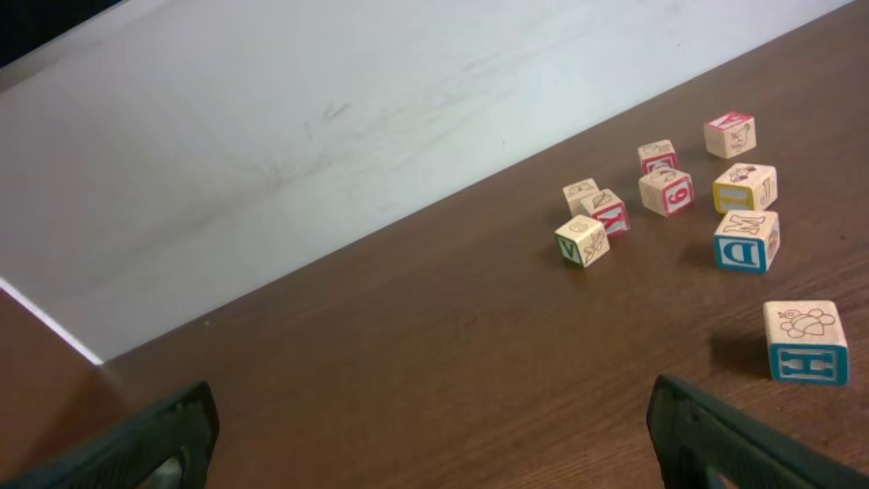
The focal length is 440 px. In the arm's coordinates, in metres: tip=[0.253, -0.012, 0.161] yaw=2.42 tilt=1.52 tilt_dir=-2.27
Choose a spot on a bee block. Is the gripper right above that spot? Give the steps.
Bee block: pixel (580, 237)
Spot straight below the gripper: below the image
Offset right in the image ≈ 0.070 m
Offset up in the image ≈ 0.259 m
Image right, in the arm's axes = (cos(yaw), sin(yaw)) = (cos(2.42), sin(2.42)) = (-0.751, 0.661)
Image up, in the arm's axes = (-sin(yaw), cos(yaw)) = (-0.661, -0.751)
Move = offset right * image right + offset up * image up = 0.070 * (-0.751, 0.661) + 0.259 * (-0.661, -0.751) = (-0.224, -0.148) m
Target = tip + move = (0.253, -0.012) + (-0.224, -0.148) = (0.029, -0.160) m
Length of the move = sqrt((-0.224)^2 + (-0.148)^2) = 0.268 m
Lined up (within 0.02 m)? 0.268 >= 0.02, so no
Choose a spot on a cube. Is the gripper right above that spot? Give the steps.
Cube: pixel (807, 344)
Spot straight below the gripper: below the image
Offset right in the image ≈ 0.139 m
Offset up in the image ≈ 0.098 m
Image right, in the arm's axes = (cos(yaw), sin(yaw)) = (cos(2.42), sin(2.42)) = (-0.751, 0.661)
Image up, in the arm's axes = (-sin(yaw), cos(yaw)) = (-0.661, -0.751)
Move = offset right * image right + offset up * image up = 0.139 * (-0.751, 0.661) + 0.098 * (-0.661, -0.751) = (-0.169, 0.018) m
Target = tip + move = (0.253, -0.012) + (-0.169, 0.018) = (0.084, 0.006) m
Length of the move = sqrt((-0.169)^2 + 0.018^2) = 0.170 m
Lined up (within 0.02 m)? 0.170 >= 0.02, so no
